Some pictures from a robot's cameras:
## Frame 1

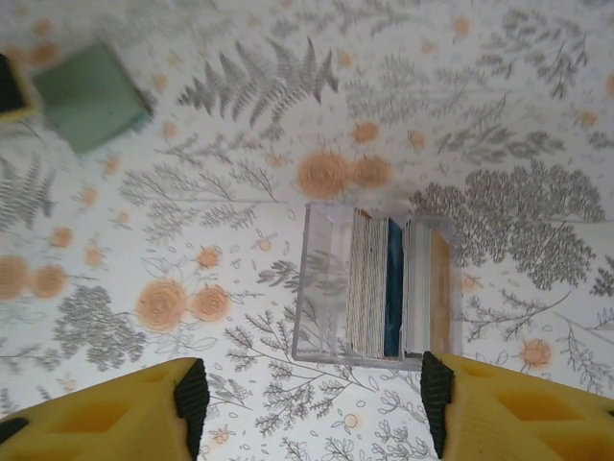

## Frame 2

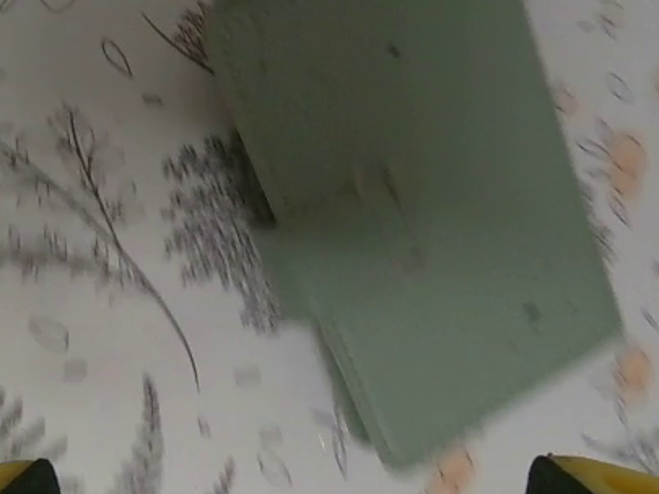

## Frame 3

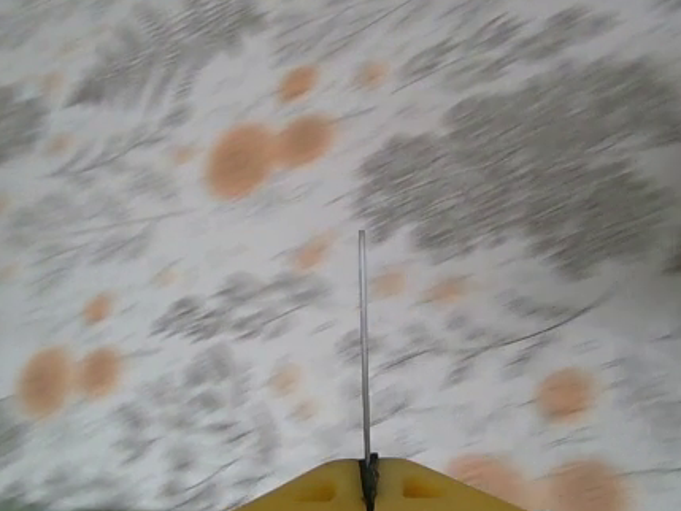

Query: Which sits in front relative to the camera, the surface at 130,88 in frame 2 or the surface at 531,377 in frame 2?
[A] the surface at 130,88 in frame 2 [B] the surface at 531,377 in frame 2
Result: A
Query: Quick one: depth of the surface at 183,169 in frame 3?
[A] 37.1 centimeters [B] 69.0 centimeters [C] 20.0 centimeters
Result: A
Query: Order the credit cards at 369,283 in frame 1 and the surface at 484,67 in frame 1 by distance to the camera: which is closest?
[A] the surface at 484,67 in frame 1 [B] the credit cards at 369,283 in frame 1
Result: B
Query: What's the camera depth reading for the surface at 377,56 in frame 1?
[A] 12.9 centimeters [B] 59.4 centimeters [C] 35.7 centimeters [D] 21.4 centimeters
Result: C
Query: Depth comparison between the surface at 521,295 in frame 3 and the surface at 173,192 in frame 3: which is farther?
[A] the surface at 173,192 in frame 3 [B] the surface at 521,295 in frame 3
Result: A
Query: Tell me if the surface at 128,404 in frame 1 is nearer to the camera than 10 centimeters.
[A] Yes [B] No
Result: A
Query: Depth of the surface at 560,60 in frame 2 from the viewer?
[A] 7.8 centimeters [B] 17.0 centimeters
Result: B
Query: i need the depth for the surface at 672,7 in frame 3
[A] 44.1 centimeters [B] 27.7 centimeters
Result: B
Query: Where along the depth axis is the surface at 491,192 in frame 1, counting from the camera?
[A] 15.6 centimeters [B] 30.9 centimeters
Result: B
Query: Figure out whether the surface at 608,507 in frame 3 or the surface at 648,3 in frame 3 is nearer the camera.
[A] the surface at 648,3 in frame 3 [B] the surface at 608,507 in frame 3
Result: B
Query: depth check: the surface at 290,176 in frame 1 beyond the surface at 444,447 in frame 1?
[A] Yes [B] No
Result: A
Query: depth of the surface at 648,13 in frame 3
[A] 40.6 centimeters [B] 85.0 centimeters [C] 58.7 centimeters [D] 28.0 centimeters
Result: D
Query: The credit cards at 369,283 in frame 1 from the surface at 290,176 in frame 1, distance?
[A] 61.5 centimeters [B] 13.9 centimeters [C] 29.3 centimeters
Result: B
